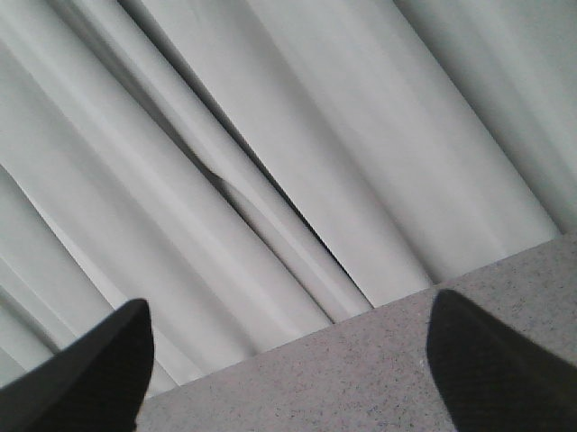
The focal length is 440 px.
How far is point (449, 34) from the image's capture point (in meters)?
0.487

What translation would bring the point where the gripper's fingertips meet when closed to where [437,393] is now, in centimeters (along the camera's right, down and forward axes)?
(14.6, 15.7, 33.1)

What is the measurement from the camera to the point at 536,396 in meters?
0.071

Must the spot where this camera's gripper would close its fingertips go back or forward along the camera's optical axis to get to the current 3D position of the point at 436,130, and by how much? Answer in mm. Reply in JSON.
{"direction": "forward", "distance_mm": 401}

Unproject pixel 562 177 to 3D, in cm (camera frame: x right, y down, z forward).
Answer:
(31.4, -3.4, 51.8)

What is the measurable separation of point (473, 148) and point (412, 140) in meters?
0.071

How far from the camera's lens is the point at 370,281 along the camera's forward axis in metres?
0.634

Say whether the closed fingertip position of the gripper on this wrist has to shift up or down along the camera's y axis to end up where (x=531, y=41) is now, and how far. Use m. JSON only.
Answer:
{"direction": "up", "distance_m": 0.200}

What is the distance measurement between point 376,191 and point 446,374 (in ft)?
1.656

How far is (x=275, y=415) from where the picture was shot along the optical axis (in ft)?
1.929

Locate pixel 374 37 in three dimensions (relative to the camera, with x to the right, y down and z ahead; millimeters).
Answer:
(93, -190, 497)

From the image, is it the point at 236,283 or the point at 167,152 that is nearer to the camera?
the point at 167,152

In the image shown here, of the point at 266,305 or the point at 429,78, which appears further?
the point at 266,305

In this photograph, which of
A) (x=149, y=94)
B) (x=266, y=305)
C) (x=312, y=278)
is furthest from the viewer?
(x=266, y=305)

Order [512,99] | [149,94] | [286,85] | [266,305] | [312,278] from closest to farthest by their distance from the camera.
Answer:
[512,99], [286,85], [149,94], [312,278], [266,305]

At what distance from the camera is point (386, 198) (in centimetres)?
60.2

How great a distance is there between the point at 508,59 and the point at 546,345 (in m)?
0.292

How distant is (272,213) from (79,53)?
1.119 feet

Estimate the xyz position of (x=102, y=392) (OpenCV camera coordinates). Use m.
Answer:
(-0.037, 0.037, 0.088)

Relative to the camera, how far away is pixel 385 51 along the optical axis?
499mm

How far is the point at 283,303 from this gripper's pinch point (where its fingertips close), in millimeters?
599

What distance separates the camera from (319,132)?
58.1 centimetres

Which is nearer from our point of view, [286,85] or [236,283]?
[286,85]

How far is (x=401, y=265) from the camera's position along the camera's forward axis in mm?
610

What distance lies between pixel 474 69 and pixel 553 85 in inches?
3.16

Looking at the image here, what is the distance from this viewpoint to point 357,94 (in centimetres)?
55.4

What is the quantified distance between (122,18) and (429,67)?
398 millimetres
